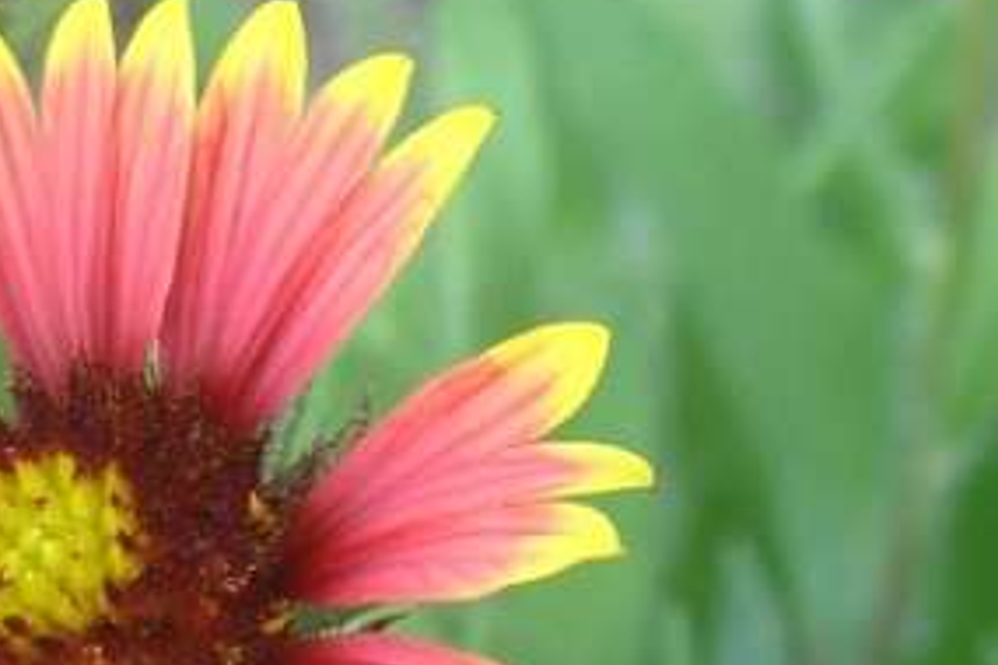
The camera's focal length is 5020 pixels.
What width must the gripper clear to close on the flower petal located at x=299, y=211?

About 1.2 cm.

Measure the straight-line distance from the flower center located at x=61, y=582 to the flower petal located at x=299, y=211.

About 2.5 cm.

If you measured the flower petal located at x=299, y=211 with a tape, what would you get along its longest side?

About 2.0 cm.

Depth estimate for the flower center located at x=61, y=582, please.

About 27.5 cm.

